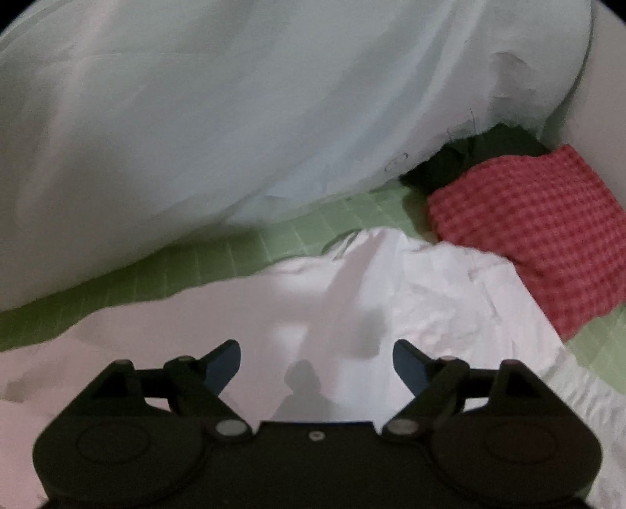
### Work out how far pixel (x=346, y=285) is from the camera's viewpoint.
about 0.217 meters

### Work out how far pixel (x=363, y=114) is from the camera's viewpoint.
about 0.212 meters

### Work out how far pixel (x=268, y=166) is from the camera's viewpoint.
about 0.219 meters

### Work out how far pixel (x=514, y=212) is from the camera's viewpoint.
about 0.241 meters

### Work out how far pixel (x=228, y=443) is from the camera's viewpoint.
about 0.050 meters

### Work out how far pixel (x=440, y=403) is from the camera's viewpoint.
about 0.065 meters

